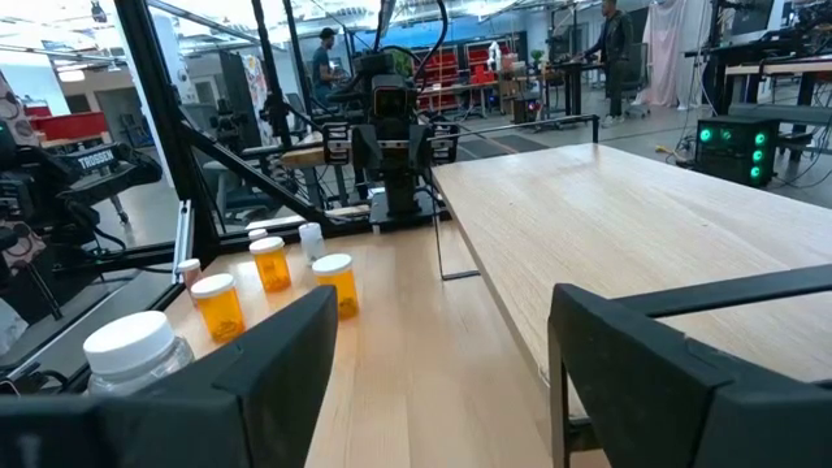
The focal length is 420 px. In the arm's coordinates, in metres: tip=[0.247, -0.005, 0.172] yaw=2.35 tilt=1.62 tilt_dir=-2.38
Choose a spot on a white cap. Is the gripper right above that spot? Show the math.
White cap: pixel (134, 338)
Spot straight below the gripper: below the image
Offset right in the image ≈ -0.205 m
Offset up in the image ≈ 0.139 m
Image right, in the arm's axes = (cos(yaw), sin(yaw)) = (cos(2.35), sin(2.35)) = (-0.703, 0.711)
Image up, in the arm's axes = (-sin(yaw), cos(yaw)) = (-0.711, -0.703)
Move = offset right * image right + offset up * image up = -0.205 * (-0.703, 0.711) + 0.139 * (-0.711, -0.703) = (0.045, -0.243) m
Target = tip + move = (0.247, -0.005) + (0.045, -0.243) = (0.292, -0.248) m
Length of the move = sqrt(0.045^2 + (-0.243)^2) = 0.247 m
Lined up (within 0.02 m)? 0.247 >= 0.02, so no
